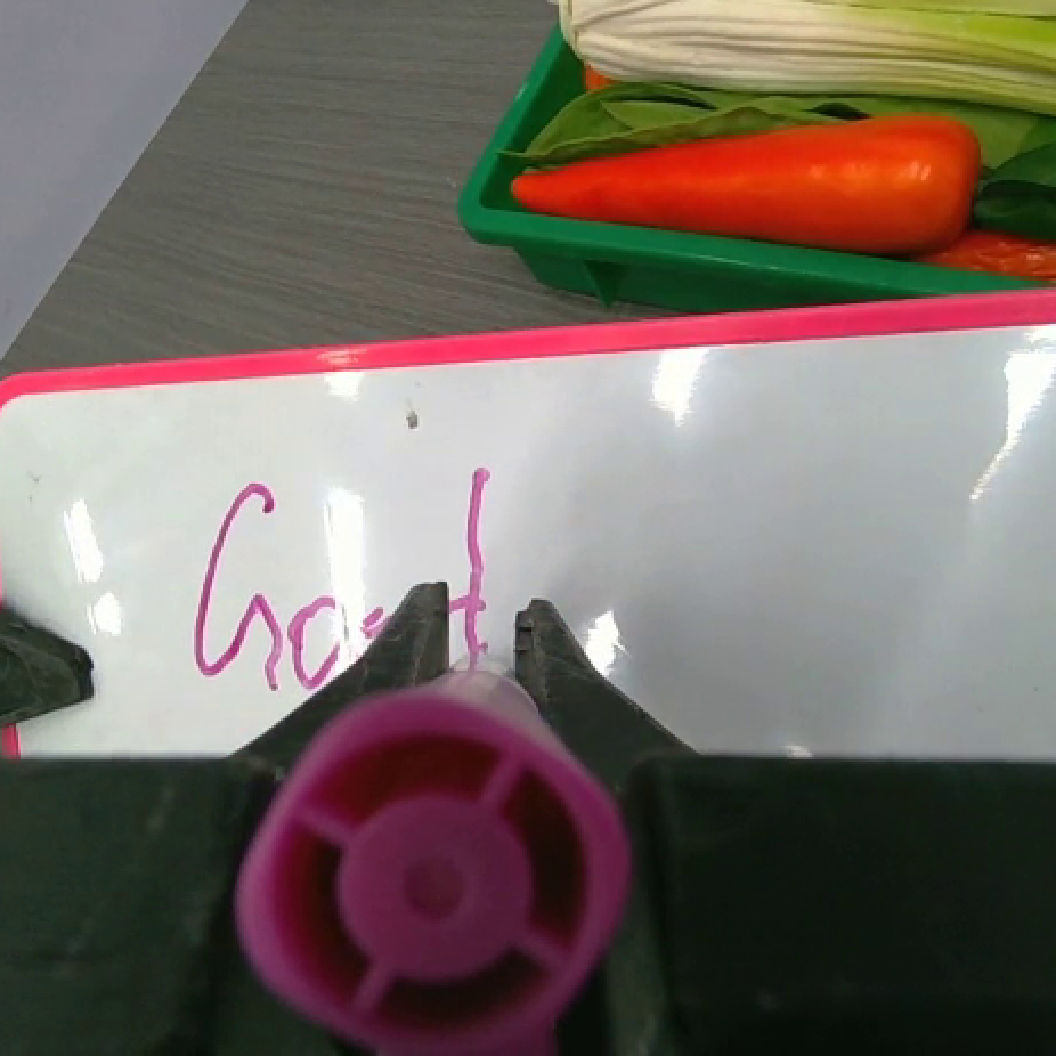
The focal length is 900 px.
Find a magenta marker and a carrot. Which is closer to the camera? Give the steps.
Magenta marker: pixel (432, 876), depth ≈ 4.7 cm
Carrot: pixel (758, 179), depth ≈ 30.3 cm
Comparison: 4.7 < 30.3
Closer: magenta marker
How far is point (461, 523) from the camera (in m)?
0.190
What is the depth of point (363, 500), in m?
0.199
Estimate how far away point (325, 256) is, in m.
0.499
